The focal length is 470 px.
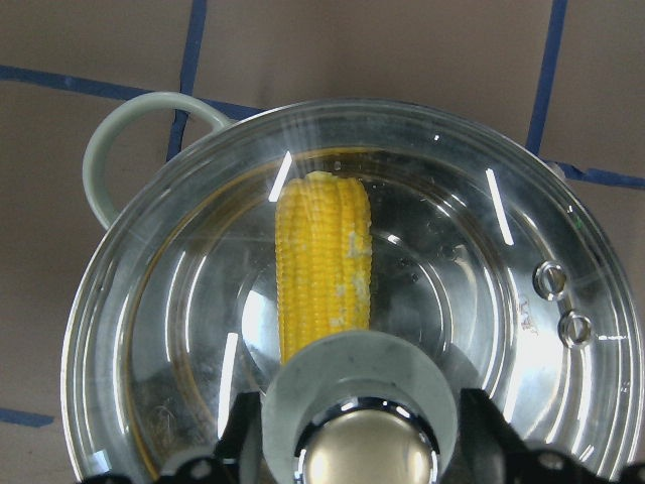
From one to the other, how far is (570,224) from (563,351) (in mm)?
64

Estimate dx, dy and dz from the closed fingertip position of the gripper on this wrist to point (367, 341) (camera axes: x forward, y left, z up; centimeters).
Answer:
(0.2, -0.3, 2.3)

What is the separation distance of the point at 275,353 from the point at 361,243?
3.95 inches

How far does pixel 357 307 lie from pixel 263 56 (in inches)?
7.33

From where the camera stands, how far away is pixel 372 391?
0.14 m

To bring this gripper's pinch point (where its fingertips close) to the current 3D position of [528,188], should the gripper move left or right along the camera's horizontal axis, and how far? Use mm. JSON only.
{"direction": "right", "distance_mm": 75}

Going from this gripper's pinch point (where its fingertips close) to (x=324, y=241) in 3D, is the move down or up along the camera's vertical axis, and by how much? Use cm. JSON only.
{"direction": "up", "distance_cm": 5.8}

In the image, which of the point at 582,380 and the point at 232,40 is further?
the point at 232,40

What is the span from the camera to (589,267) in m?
0.20

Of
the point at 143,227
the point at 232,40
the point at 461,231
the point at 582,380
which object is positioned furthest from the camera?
the point at 232,40

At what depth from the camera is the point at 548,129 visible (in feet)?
1.06

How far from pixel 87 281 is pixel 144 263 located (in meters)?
0.02

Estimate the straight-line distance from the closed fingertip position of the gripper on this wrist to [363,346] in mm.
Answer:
22

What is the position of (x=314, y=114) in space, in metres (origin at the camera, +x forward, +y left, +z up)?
(0.187, 0.004, 0.051)

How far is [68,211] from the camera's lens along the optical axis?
1.062 ft

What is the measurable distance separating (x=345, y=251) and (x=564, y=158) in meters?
0.19

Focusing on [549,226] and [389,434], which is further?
[549,226]

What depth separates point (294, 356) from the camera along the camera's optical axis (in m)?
0.16

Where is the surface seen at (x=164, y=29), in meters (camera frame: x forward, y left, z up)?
(0.314, 0.107, 0.142)

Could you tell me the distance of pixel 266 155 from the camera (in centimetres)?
19.7

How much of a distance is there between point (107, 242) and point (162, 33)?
0.19 metres

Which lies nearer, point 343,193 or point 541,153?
point 343,193

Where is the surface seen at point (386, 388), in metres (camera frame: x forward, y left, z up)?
(0.148, -0.019, -0.046)

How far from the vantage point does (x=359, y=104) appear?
0.18 metres

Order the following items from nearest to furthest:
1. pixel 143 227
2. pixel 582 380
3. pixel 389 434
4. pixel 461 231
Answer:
1. pixel 389 434
2. pixel 143 227
3. pixel 582 380
4. pixel 461 231

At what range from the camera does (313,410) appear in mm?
145

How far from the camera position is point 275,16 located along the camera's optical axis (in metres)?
0.31
